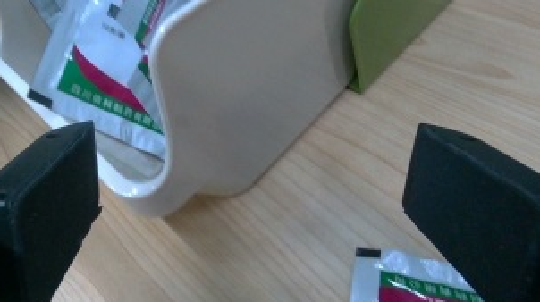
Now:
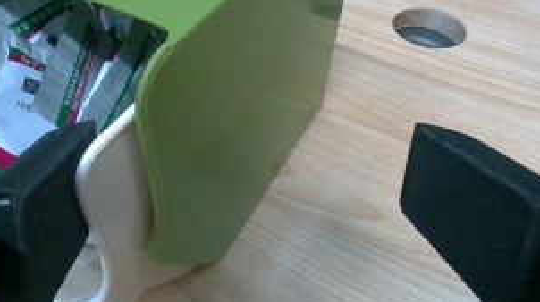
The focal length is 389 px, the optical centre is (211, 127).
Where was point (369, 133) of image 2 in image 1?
[499, 21]
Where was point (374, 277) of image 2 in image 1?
[502, 114]
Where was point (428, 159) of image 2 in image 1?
on the gripper
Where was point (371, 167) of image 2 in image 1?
[500, 43]
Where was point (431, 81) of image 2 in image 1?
out of view
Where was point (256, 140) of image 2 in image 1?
out of view
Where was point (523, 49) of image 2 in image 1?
out of view
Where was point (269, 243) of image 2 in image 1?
[406, 86]
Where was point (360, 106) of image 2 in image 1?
[490, 2]
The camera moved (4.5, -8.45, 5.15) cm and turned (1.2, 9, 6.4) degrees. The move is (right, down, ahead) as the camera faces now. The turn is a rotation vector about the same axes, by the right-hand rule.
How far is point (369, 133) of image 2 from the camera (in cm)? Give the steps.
Match in image 1: (499, 21)
Lens distortion: small
Without the rotation = (499, 21) rotated by (-1.2, -9, -6.4) degrees = (401, 14)
Shift in y = 14 − 133 = -119 px
Pixels from centre = 14 − 127 = -113 px
Depth = (focal length × move down − pixels from centre × move ahead) / shift = (389 × (-8.45) − (-113) × 5.15) / (-119) = (-3287.05 − (-581.95)) / (-119) = -2705.1 / (-119) = 22.7 cm
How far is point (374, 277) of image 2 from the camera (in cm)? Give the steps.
Match in image 1: (502, 114)
Lens distortion: small
Without the rotation = (502, 114) rotated by (-1.2, -9, -6.4) degrees = (414, 97)
Shift in y = 97 − 277 = -180 px
Pixels from centre = 97 − 127 = -30 px
Depth = (focal length × move down − pixels from centre × move ahead) / shift = (389 × (-8.45) − (-30) × 5.15) / (-180) = (-3287.05 − (-154.5)) / (-180) = -3132.55 / (-180) = 17.4 cm
